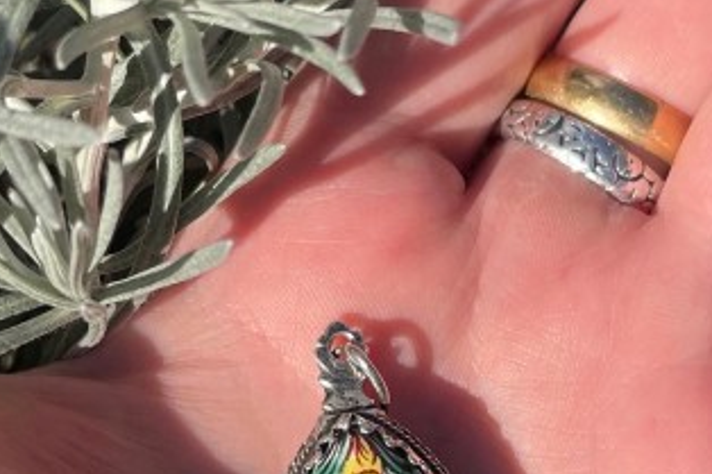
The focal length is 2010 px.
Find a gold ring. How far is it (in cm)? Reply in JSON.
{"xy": [611, 105], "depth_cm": 23.3}
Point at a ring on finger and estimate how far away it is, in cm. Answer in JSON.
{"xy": [583, 150], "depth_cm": 23.2}
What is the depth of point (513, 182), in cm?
23.0
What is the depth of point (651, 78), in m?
0.236
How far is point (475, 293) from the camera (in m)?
0.222
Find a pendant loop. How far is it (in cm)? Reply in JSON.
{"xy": [348, 373], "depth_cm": 20.7}
